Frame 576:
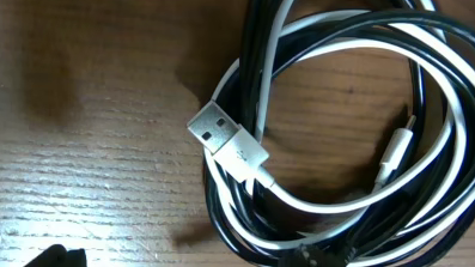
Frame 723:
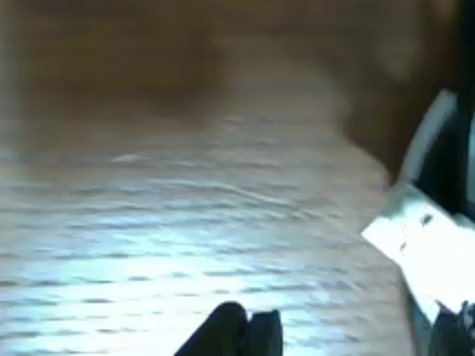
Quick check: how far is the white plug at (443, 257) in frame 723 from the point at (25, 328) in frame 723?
Around 7.4 cm.
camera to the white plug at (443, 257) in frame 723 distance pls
Depth: 11.7 cm.
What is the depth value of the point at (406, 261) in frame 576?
That's 16.7 cm.
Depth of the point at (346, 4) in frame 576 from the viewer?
Roughly 15.1 cm from the viewpoint.
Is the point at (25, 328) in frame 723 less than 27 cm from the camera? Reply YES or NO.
YES.
